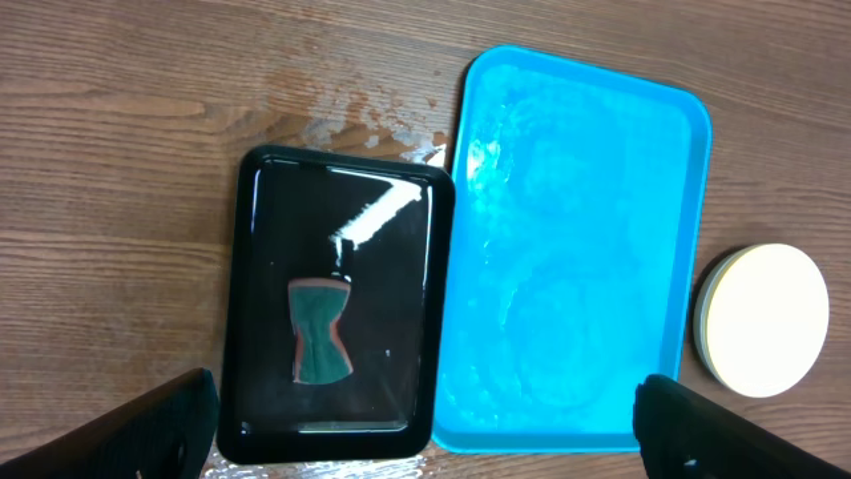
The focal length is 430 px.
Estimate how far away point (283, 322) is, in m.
0.40
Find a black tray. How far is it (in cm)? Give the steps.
Pixel: (392, 319)
Edge pixels: (230, 301), (440, 322)
Apparent size = √((440 − 230)² + (322 − 301)²) = 211 px
Actual size ≈ 19.2 cm
Distance from the camera = focal length × actual size ÷ apparent size = 430 × 19.2 ÷ 211 = 39.1 cm
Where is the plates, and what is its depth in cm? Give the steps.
Pixel: (759, 319)
Edge pixels: (760, 244), (760, 397)
Apparent size = 397 − 244 = 153 px
Actual size ≈ 18.7 cm
Distance from the camera = focal length × actual size ÷ apparent size = 430 × 18.7 ÷ 153 = 52.6 cm
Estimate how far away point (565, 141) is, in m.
0.46
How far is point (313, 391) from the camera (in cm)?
40.7
